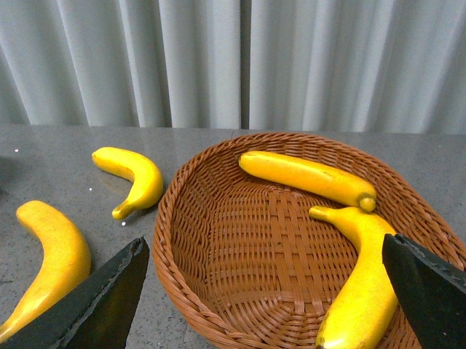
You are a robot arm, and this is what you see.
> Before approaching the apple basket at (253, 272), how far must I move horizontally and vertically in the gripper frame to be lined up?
10 millimetres to the right; 145 millimetres down
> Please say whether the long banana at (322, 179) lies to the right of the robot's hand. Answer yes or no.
yes
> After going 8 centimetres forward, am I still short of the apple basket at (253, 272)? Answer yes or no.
yes
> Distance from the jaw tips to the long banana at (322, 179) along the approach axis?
approx. 227 millimetres
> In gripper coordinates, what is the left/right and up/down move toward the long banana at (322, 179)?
99 millimetres to the right; 108 millimetres down
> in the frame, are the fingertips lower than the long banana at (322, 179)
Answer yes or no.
yes
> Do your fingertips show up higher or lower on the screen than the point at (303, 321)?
higher
